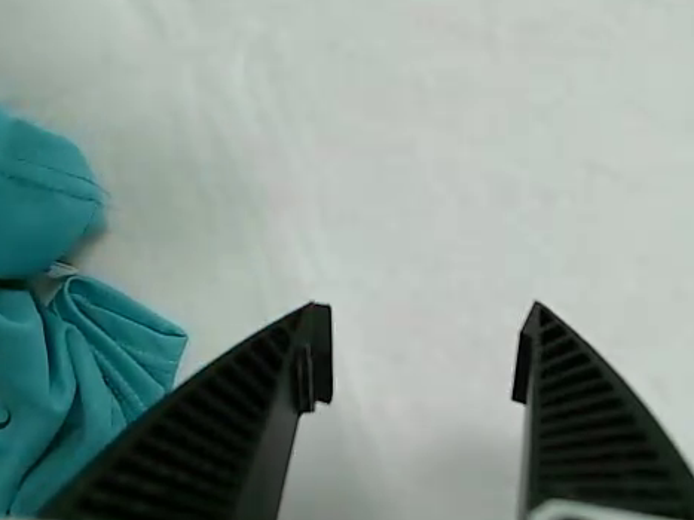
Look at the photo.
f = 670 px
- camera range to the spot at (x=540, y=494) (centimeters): 8.4
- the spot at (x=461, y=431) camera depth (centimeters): 24.3
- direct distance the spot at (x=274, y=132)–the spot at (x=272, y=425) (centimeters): 13.8
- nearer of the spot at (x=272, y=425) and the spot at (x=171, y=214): spot at (x=272, y=425)
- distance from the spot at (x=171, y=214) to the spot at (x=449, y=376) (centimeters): 11.3
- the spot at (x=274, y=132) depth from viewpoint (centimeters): 22.4
